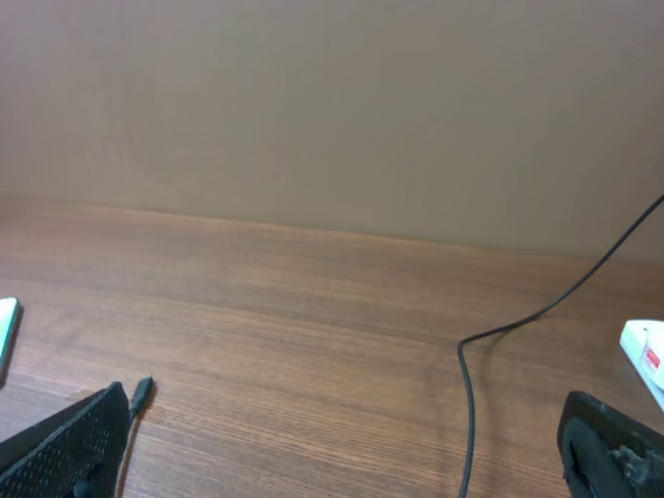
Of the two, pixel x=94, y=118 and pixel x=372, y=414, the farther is pixel x=94, y=118.
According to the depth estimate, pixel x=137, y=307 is 481 mm from the camera.
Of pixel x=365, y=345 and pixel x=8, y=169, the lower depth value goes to pixel x=365, y=345.
